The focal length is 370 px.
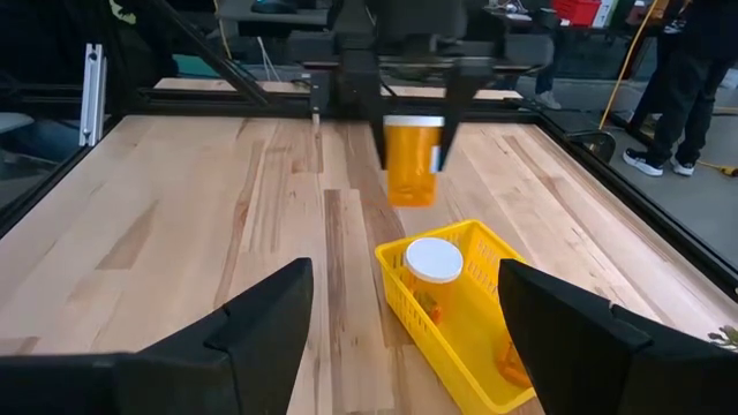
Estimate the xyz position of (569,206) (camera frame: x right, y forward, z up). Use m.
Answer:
(0.256, 0.492, 0.003)

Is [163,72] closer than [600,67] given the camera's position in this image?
Yes

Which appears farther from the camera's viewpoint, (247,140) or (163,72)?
(163,72)

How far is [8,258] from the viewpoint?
0.344 meters

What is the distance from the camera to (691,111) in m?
2.215

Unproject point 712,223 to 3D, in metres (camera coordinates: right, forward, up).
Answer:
(1.781, 1.961, -0.073)

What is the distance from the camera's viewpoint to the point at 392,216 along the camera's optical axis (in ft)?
1.463

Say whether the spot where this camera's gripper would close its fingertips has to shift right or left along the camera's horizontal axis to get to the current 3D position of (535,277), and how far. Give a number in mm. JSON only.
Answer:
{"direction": "right", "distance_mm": 28}

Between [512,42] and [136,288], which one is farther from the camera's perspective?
[136,288]

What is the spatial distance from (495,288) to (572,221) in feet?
0.628

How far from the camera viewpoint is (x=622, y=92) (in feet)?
10.218

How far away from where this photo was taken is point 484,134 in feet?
2.178

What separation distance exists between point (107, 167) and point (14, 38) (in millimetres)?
327

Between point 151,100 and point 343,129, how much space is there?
327 mm

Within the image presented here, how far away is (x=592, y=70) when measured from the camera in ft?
11.094

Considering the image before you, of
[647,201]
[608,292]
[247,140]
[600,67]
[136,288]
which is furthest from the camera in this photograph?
[600,67]

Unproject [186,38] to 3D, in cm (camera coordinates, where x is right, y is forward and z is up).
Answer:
(-30.4, 59.5, 27.4)

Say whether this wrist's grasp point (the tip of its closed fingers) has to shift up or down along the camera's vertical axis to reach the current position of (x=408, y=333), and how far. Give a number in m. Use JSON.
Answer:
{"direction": "down", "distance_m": 0.086}

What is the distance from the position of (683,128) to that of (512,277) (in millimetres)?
2863

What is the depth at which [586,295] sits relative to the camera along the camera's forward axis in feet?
0.263

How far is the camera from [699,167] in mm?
2483

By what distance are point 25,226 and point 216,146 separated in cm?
23.5

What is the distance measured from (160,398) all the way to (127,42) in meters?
0.696

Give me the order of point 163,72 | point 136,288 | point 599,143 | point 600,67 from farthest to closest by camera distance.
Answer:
point 600,67 → point 163,72 → point 599,143 → point 136,288

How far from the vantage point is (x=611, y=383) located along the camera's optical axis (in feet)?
0.206

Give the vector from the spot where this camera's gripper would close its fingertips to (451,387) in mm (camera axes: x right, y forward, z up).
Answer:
(43, 155, -108)

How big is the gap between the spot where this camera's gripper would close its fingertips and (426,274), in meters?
0.173
